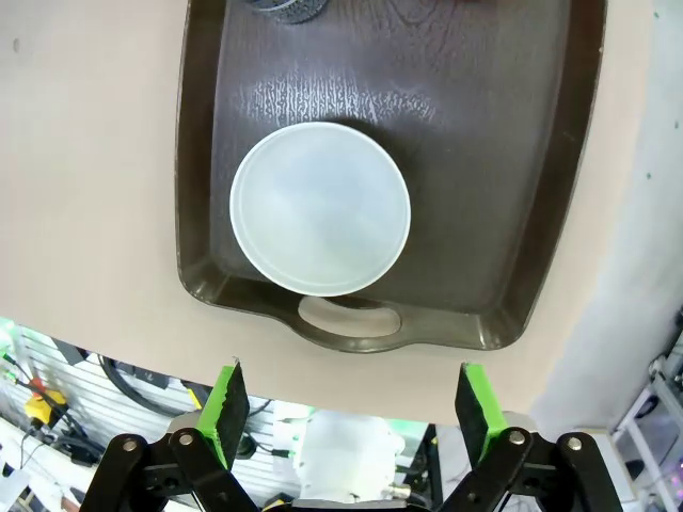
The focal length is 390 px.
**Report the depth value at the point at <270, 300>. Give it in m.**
0.318m.

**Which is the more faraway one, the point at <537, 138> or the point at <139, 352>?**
The point at <139, 352>.

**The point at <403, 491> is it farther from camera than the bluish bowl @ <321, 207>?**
Yes.

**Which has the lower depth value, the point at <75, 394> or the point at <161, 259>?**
The point at <161, 259>.

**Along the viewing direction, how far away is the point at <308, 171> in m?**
0.273m.

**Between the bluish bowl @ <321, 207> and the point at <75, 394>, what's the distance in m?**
0.751m.

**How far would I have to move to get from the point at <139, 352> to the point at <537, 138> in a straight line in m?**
0.437m.

